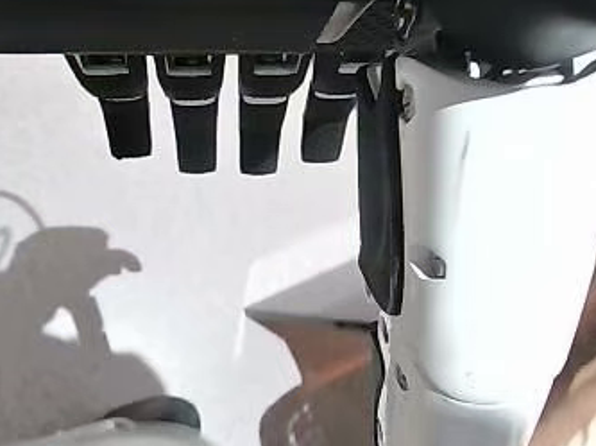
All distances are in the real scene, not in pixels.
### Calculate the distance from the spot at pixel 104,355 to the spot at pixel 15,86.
About 314 mm, straight-line.

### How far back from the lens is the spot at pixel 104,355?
Its depth is about 598 mm.

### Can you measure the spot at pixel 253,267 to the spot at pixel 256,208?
Approximately 72 mm.

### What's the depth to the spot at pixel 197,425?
Its depth is about 621 mm.

